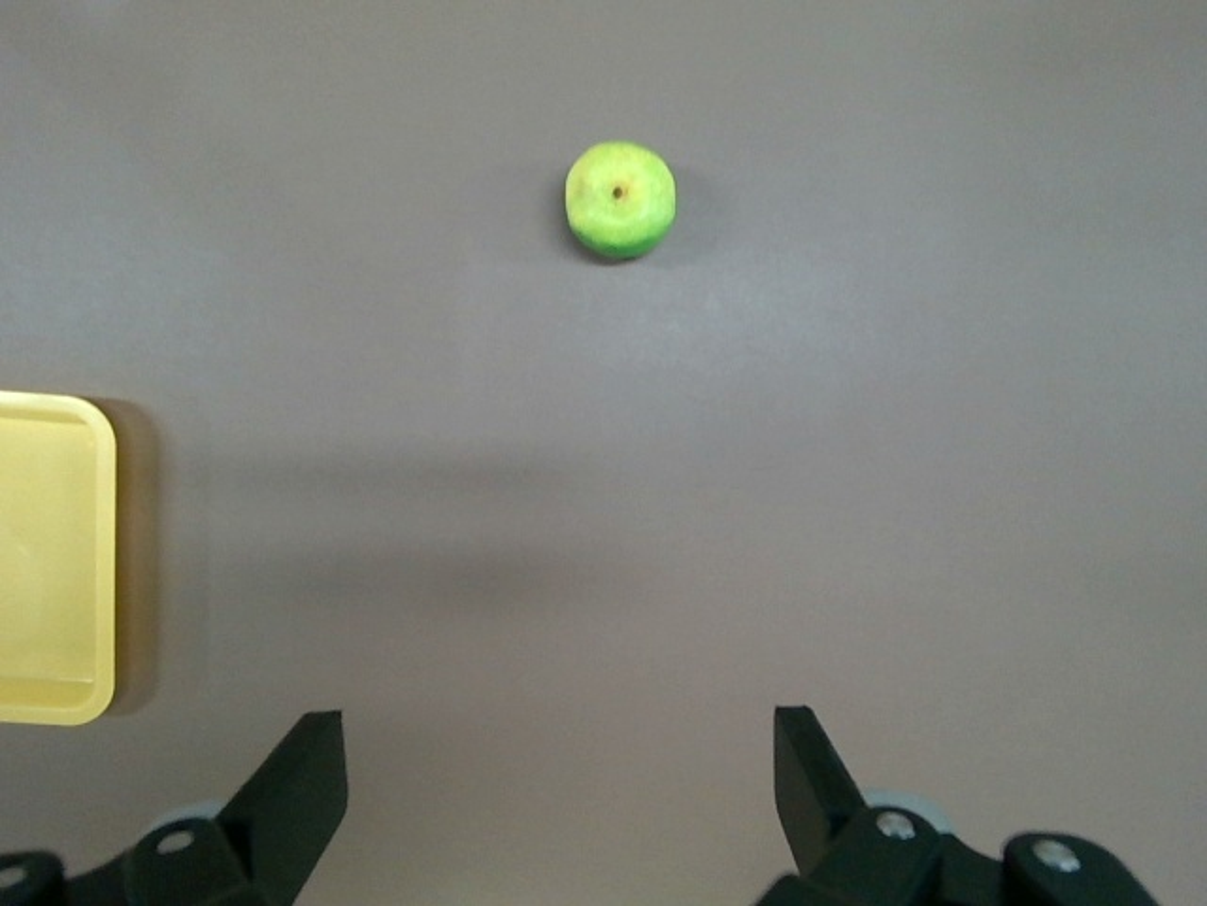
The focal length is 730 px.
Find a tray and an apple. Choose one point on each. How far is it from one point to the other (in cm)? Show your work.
Tray: pixel (97, 567), depth ≈ 56.1 cm
Apple: pixel (623, 197), depth ≈ 50.6 cm
Difference across the image ≈ 48.6 cm
Depth difference = 56.1 - 50.6 = 5.5 cm
Total distance = √(difference across the image² + depth difference²) = √(48.6² + 5.5²) = 48.9 cm
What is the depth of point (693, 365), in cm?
58.2
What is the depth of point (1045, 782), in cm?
62.4
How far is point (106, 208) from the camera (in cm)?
56.3
